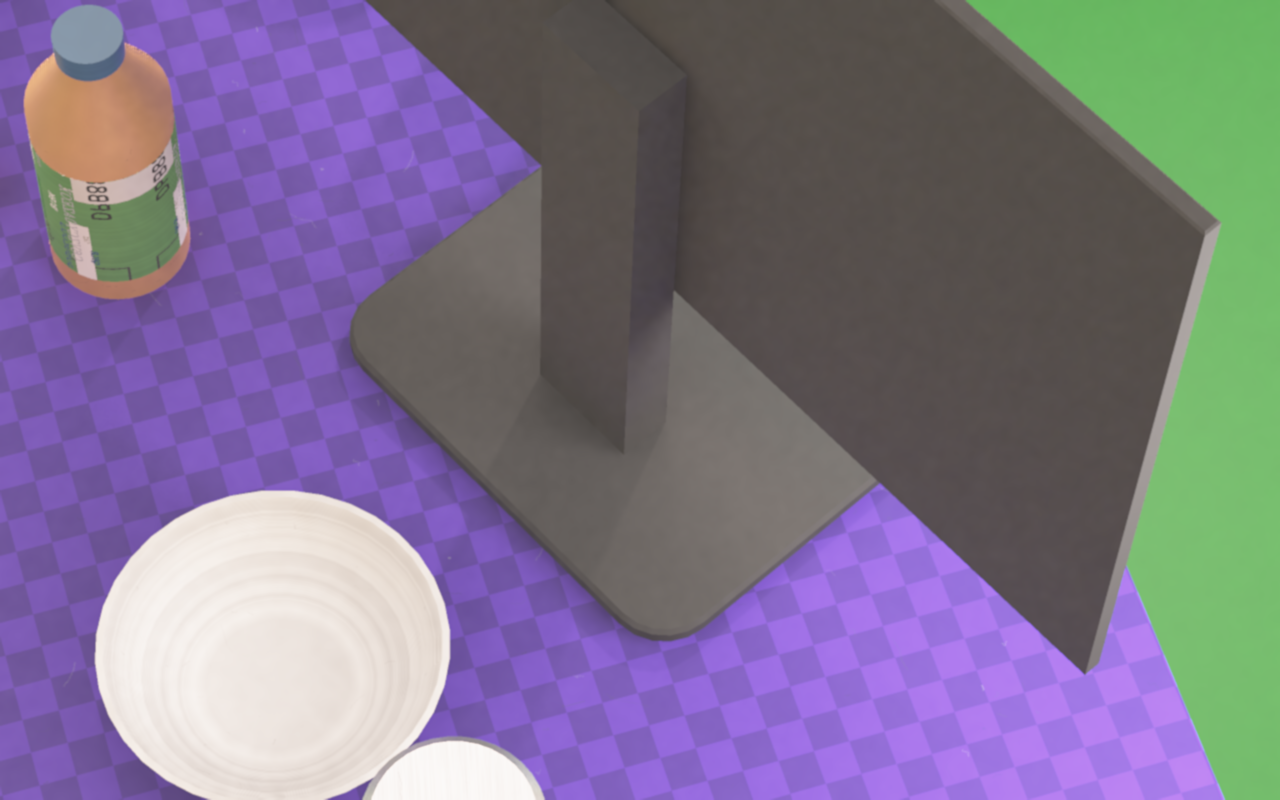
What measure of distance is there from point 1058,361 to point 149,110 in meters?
0.461

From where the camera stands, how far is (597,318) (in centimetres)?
170.8

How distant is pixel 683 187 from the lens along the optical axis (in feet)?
5.336

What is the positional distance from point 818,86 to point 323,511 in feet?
1.190

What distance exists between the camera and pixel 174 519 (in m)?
1.772

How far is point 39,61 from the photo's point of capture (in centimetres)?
189.0

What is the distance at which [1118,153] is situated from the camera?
1.343 m

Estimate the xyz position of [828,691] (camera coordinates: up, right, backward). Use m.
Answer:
(-0.125, 0.081, -1.738)

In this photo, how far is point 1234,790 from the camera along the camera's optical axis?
2.679m

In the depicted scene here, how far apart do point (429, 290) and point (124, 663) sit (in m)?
0.231

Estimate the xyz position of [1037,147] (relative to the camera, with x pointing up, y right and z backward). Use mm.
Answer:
(86, 135, -1380)

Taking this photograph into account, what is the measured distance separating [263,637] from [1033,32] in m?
1.368

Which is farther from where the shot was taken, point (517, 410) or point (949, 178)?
point (517, 410)

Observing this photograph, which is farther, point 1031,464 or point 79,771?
point 79,771

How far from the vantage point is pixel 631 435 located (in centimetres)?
177.2

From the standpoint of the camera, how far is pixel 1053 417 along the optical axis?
4.906 feet

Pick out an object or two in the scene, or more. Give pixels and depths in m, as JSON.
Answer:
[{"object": "monitor", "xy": [829, 263], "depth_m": 1.564}]
